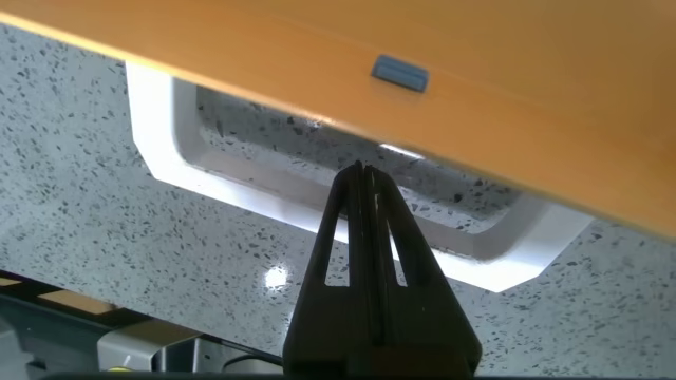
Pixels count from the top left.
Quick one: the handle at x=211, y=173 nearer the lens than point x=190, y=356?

Yes.

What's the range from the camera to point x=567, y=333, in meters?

I'd estimate 0.176m.

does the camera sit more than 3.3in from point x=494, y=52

Yes.

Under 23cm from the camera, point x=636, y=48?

Yes.

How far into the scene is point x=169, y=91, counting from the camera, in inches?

Approximately 4.4in.

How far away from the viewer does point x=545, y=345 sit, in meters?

It's about 0.184m away.

